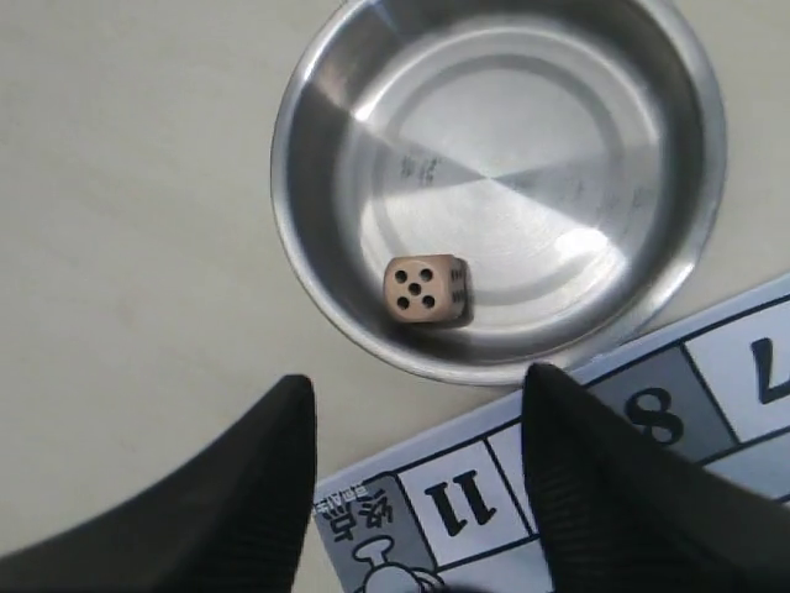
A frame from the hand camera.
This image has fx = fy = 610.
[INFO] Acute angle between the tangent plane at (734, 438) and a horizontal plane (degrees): 1
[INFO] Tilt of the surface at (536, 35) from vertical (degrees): 60
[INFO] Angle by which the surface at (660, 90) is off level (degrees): 76
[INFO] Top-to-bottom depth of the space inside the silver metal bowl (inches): 1.7
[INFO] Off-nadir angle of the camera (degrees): 19
